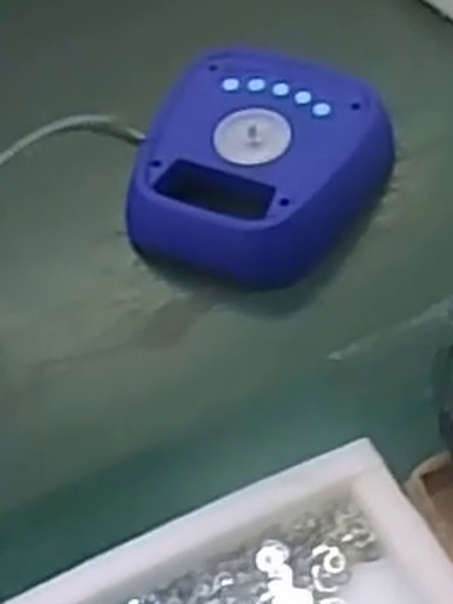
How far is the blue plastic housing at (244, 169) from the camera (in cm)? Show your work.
Edge pixels: (133, 169), (393, 169)
Physical span ≈ 18.1 cm
Apparent span = 393 − 133 = 260 px
Focal length ≈ 1050 px
Distance from the camera = focal length × physical span ÷ apparent span = 1050 × 18.1 ÷ 260 = 73.1 cm
